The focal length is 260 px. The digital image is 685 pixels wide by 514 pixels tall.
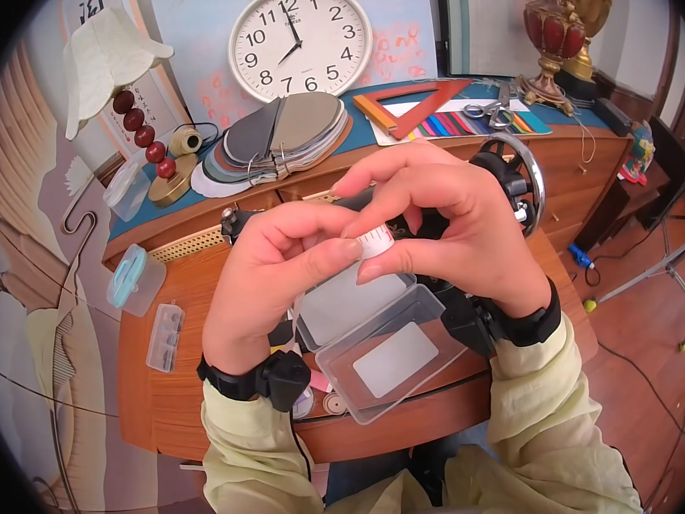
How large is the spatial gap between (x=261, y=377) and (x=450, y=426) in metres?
0.240

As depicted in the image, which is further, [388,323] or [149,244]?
[149,244]

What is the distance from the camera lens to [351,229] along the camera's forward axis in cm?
13.9

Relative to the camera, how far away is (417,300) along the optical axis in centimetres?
36.9

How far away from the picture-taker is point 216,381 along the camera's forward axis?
0.188 m

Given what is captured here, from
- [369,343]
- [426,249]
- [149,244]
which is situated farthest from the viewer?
[149,244]

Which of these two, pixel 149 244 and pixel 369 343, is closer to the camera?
pixel 369 343

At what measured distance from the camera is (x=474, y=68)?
0.506 m

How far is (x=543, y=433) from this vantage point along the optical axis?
0.530ft

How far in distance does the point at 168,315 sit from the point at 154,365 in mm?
103

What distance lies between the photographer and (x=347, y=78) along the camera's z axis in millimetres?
503

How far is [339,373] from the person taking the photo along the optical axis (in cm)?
33.8

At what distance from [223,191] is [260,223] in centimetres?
33.9

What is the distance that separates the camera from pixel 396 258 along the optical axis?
0.461 feet

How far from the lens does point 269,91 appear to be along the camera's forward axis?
1.664 ft

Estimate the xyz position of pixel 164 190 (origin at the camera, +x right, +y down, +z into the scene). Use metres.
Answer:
(-0.392, -0.144, 0.465)

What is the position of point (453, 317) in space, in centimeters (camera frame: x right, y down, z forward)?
(8.6, 4.7, 18.9)

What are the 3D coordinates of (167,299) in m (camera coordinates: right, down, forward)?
(-0.377, 0.090, 0.466)

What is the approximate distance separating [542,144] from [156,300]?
2.978 feet

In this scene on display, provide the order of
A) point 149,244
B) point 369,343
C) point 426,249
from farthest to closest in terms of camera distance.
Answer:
point 149,244 → point 369,343 → point 426,249

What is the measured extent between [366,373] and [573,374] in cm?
25.9

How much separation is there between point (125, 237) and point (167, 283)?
0.167 metres
